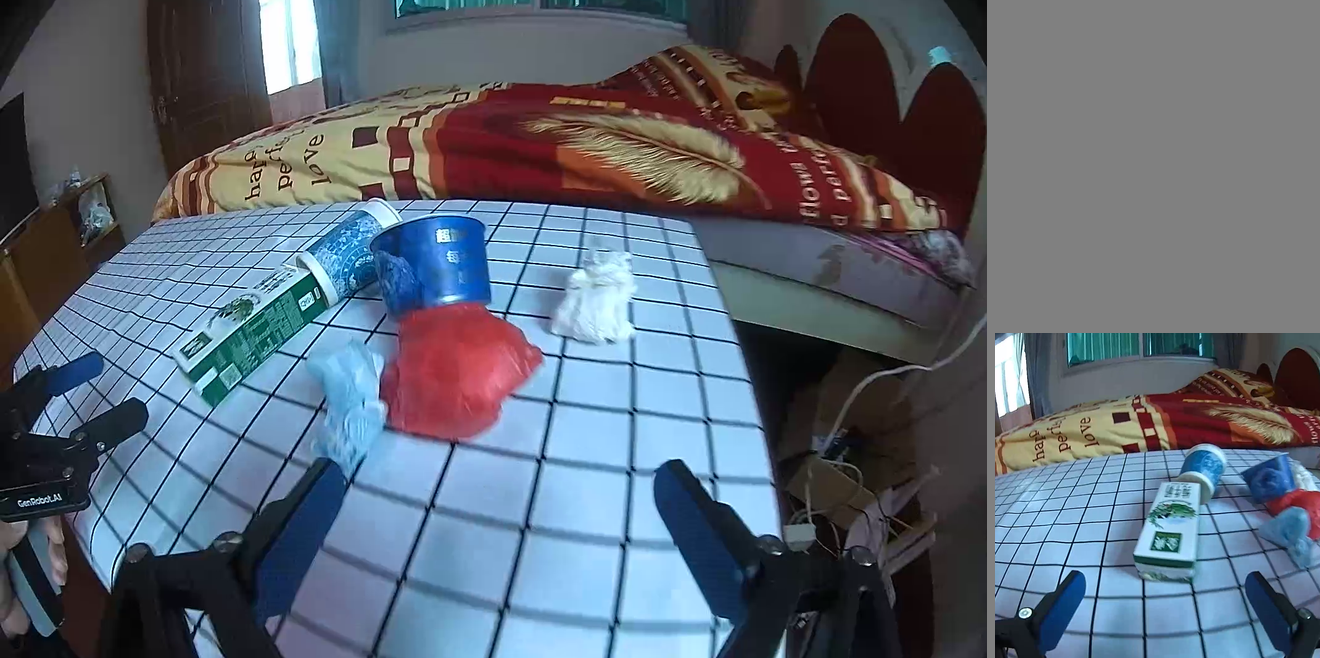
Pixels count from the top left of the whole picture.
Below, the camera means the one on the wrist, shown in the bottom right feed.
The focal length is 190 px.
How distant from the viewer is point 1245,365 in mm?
1514

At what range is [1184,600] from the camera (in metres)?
0.149

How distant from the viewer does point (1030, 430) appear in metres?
0.490

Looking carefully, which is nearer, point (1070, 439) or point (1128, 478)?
point (1128, 478)

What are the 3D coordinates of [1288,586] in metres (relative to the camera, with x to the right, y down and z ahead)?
(0.132, 0.087, 0.142)

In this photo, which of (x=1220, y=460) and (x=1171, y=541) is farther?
(x=1220, y=460)

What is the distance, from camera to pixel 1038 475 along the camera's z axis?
16.33 inches

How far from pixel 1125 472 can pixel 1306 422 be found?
0.666 m

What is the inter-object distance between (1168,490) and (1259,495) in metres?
0.124

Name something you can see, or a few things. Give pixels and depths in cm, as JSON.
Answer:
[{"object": "box", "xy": [1171, 530], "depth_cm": 17.5}]

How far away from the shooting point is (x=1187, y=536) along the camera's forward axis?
0.548 ft

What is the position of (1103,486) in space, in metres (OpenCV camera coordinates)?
(-0.097, -0.016, 0.335)

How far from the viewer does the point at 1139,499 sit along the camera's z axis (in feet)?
0.960

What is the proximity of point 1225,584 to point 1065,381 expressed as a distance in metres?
2.181

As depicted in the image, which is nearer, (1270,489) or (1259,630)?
(1259,630)

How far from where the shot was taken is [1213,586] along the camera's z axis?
0.517 ft

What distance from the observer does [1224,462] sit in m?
0.283

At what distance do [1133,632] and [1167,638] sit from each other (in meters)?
0.028
